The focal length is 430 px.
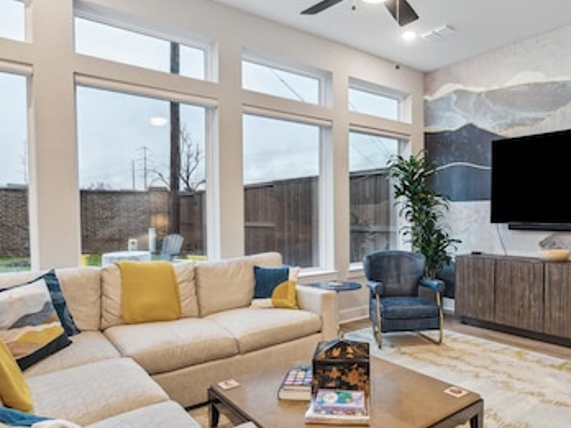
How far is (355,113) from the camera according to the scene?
505cm

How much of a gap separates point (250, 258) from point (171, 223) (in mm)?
814

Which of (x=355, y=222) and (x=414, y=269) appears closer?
(x=414, y=269)

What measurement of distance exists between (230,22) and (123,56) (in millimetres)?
1019

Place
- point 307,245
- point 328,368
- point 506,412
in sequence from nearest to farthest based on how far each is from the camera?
point 328,368, point 506,412, point 307,245

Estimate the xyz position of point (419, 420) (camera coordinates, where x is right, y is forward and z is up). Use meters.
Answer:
(0.61, 1.84, -0.94)

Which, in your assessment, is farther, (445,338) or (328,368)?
(445,338)

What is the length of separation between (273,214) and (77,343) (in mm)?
2376

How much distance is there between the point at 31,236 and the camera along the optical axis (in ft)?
11.1

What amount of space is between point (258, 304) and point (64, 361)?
4.82 ft

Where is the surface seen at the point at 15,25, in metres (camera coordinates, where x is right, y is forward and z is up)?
(-1.93, 3.40, 1.36)

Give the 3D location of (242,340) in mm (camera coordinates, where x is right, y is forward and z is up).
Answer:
(-283, 2949, -876)

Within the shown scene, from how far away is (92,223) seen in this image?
12.0ft

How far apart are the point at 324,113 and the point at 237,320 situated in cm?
263

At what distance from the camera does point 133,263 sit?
3.27 meters

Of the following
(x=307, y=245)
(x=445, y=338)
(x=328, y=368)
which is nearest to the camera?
(x=328, y=368)

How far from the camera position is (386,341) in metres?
4.14

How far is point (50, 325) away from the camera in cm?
259

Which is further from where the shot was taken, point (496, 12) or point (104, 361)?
point (496, 12)

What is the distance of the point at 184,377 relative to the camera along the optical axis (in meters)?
2.73

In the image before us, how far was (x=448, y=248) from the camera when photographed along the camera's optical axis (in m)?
5.23

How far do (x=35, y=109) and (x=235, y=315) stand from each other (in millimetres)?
2077

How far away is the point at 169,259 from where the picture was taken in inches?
159
